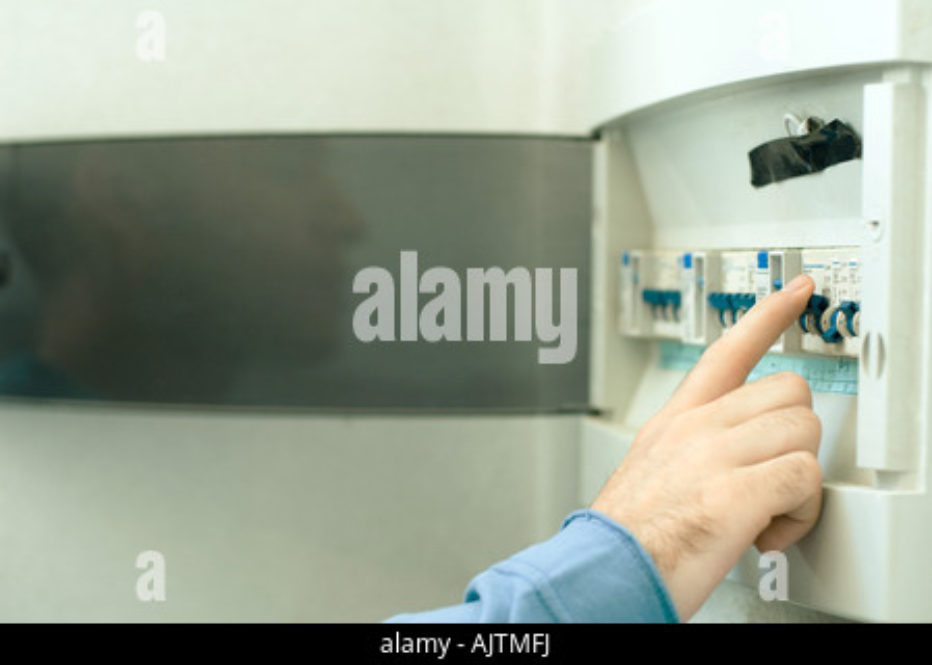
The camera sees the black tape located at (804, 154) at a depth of 99.0 cm.
